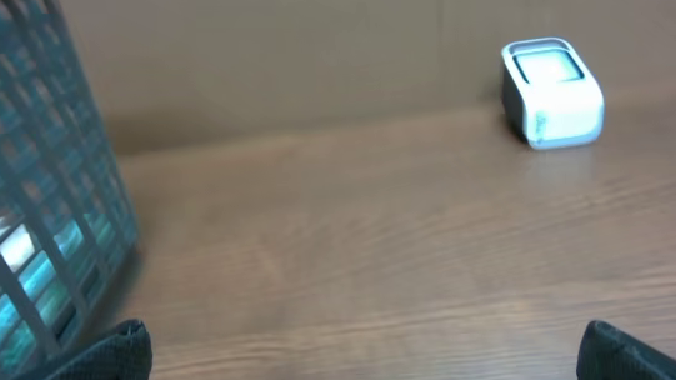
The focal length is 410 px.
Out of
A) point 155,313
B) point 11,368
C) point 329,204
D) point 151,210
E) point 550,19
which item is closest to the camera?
point 11,368

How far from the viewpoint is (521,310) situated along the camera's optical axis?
0.295 meters

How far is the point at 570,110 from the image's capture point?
0.462m

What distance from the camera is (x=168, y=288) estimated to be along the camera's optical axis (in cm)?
38.3

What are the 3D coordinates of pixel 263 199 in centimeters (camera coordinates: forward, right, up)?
(48.8, -8.8, -1.2)

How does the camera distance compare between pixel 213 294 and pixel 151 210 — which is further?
pixel 151 210

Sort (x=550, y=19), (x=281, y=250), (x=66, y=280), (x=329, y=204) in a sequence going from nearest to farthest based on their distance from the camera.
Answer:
1. (x=66, y=280)
2. (x=281, y=250)
3. (x=329, y=204)
4. (x=550, y=19)

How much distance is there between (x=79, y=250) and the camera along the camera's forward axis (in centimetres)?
31.9

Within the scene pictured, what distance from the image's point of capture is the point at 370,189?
469mm

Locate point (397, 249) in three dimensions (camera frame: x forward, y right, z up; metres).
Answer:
(0.376, 0.056, -0.056)

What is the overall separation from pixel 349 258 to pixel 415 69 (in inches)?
13.86

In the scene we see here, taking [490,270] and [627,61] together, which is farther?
[627,61]

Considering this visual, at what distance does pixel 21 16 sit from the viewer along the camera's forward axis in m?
0.273

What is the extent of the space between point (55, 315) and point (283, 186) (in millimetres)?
267

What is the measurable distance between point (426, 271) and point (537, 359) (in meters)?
0.110

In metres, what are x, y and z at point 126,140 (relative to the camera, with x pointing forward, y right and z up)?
(0.662, -0.335, 0.078)

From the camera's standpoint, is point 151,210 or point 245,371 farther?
point 151,210

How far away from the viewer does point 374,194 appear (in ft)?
1.508

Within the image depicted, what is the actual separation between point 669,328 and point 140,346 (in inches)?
12.84

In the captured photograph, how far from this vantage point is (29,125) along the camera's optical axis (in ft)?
0.898

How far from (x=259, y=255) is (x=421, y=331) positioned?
7.02 inches

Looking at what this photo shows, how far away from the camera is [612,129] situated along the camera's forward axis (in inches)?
19.53

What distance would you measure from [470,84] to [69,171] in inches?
20.84
